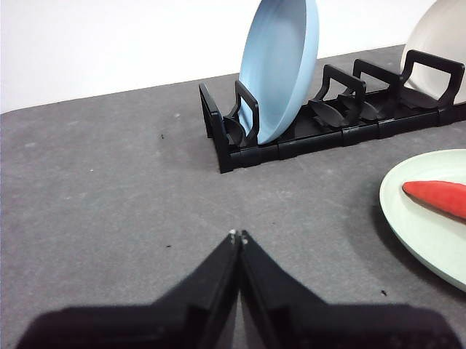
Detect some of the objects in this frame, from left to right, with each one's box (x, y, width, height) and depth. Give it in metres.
black dish rack: [200, 50, 266, 123]; 0.484 m
light blue plate: [239, 0, 80, 144]; 0.427 m
cream plate: [379, 149, 87, 143]; 0.277 m
cream plate: [401, 0, 65, 104]; 0.502 m
red toy chili pepper: [403, 180, 63, 39]; 0.290 m

